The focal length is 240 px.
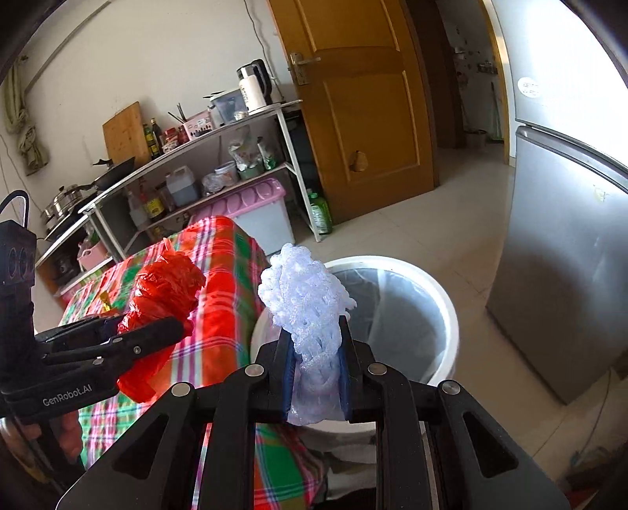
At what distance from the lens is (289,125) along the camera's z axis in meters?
1.25

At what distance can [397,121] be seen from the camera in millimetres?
1136

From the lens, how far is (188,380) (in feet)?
0.66

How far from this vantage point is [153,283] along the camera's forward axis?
14.2cm

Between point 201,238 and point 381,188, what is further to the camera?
point 381,188

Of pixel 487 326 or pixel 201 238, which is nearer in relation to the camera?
pixel 201 238

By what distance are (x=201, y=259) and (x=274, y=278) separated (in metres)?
0.32

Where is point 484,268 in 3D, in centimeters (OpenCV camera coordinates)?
(72.8, 1.8, 83.7)

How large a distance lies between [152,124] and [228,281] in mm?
1344

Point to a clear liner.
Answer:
(432, 314)

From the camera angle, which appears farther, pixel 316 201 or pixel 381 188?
pixel 381 188

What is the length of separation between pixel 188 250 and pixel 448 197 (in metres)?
1.49

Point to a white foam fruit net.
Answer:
[306, 310]

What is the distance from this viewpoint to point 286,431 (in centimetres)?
22.1

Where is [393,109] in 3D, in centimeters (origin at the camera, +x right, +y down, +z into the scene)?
(45.2, -86.0, 109.2)

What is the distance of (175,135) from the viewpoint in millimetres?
1050

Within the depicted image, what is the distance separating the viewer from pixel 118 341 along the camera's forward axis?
0.10 metres

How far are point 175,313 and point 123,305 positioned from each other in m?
0.34

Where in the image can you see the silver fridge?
(561, 243)

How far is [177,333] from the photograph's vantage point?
13.5cm
